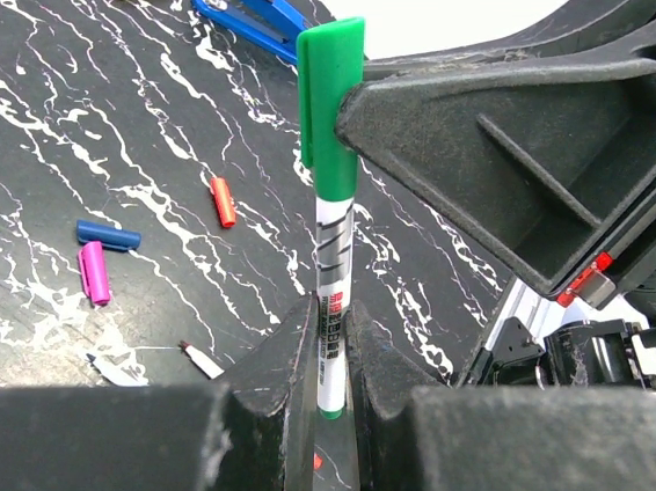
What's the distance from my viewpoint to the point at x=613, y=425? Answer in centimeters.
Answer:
3.2 cm
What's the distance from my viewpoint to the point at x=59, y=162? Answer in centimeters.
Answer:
32.8 cm
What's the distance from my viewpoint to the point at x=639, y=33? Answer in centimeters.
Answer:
11.7 cm
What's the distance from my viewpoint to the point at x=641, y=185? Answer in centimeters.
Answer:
12.0 cm
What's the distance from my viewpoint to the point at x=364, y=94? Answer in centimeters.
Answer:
9.6 cm
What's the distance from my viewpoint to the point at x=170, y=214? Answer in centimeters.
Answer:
35.9 cm
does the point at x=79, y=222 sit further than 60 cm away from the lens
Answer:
no
